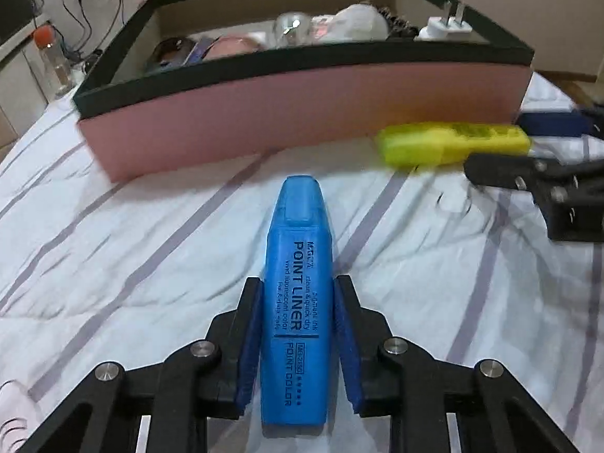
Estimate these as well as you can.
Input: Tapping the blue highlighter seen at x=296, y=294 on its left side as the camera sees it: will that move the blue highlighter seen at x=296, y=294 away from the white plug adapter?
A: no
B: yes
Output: A
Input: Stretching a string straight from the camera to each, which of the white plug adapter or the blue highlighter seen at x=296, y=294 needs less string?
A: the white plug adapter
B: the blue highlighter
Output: B
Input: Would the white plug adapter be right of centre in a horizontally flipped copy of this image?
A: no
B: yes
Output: A
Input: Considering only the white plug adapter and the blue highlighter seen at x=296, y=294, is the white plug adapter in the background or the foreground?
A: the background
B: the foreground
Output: A
